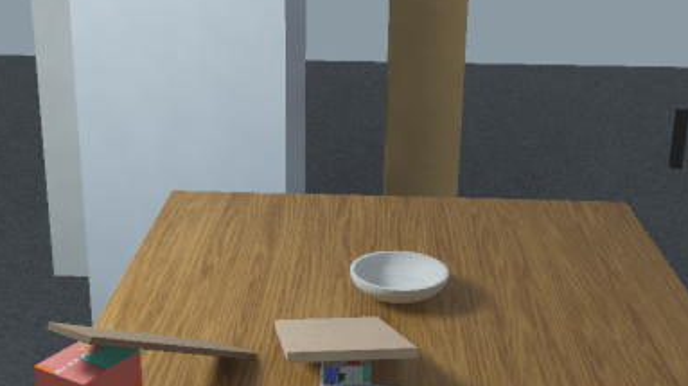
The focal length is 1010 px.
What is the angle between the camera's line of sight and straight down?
71°

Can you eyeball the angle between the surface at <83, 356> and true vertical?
90°

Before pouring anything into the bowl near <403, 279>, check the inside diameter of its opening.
4 in

